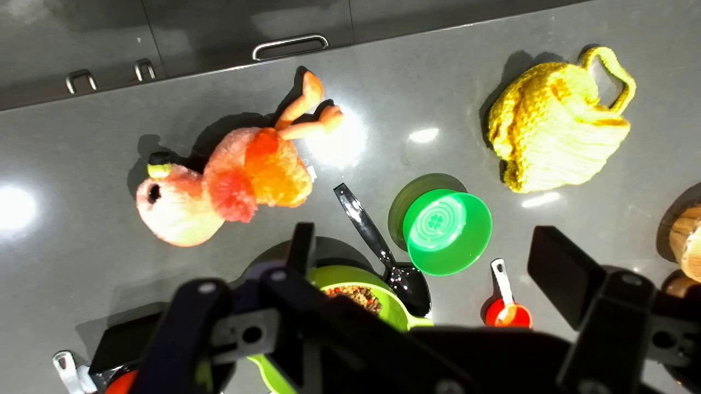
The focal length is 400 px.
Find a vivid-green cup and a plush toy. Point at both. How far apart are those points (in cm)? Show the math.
Vivid-green cup: pixel (446, 226), depth ≈ 56.5 cm
Plush toy: pixel (256, 175), depth ≈ 39.2 cm
Difference in the image plane ≈ 23.5 cm
Depth difference = 56.5 − 39.2 = 17.3 cm
Total distance = √(difference in the image plane² + depth difference²) = √(23.5² + 17.3²) = 29.2 cm
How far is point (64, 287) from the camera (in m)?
0.450
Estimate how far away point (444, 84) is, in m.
0.485
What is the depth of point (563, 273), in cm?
13.8
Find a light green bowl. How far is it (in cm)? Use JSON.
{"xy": [329, 277], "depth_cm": 47.3}
